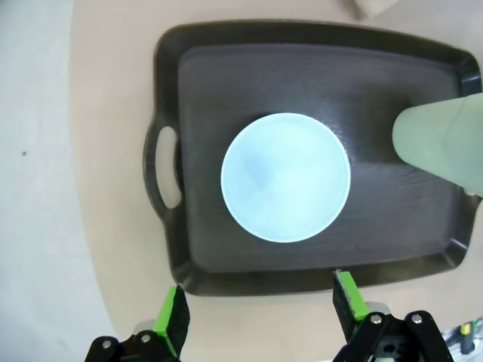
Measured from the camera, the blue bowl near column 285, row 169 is 27.9 cm away.
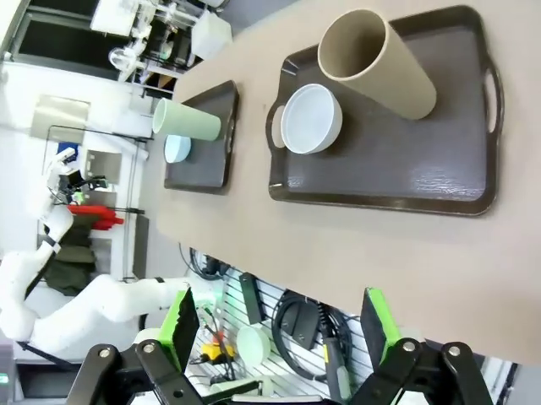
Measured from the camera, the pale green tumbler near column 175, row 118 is 66.5 cm away.
